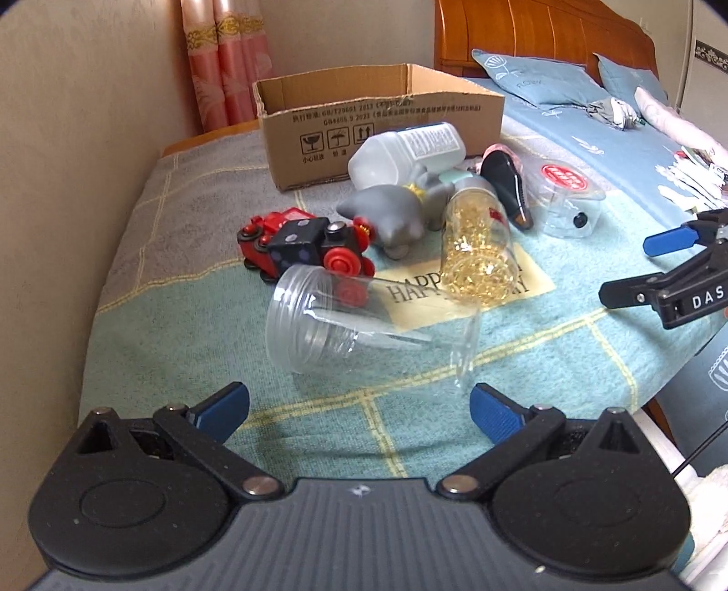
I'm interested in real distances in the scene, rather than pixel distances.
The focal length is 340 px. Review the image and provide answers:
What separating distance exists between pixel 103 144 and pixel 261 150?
19.5 cm

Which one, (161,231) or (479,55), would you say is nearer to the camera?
(161,231)

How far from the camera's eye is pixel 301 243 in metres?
0.171

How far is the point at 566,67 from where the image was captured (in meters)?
1.063

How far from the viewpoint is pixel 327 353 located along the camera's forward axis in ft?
0.494

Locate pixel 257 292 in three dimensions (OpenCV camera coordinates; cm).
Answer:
(-6.7, -0.9, 21.6)

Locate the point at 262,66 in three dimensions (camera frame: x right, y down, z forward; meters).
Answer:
(-0.312, -0.765, 0.858)

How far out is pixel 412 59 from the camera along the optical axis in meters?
1.210

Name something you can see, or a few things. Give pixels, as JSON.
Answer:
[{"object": "clear jar", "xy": [364, 328]}]

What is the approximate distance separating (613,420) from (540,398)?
8.4 centimetres

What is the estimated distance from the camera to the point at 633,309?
190 mm

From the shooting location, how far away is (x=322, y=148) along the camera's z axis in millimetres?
280

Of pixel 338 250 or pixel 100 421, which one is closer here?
pixel 100 421

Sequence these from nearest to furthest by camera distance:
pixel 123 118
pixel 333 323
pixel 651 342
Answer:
pixel 333 323 → pixel 651 342 → pixel 123 118

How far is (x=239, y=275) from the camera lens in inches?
8.93

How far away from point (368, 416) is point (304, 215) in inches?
5.56

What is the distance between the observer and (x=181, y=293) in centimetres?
21.7

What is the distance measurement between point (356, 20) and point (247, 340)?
146.5 centimetres
